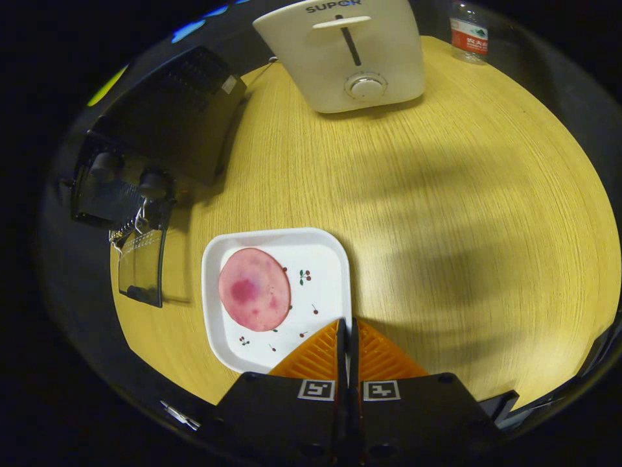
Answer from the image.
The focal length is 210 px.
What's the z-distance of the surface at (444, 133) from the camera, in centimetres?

Estimated at 15.2 cm.

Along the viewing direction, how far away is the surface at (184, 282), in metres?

Close to 0.231 m.

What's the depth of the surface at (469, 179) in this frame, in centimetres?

The depth is 13.1 cm.

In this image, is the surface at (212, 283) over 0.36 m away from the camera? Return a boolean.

false

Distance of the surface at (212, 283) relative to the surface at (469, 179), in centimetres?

Roughly 26.7 cm in a straight line.

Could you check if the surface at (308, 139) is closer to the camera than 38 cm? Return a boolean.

true

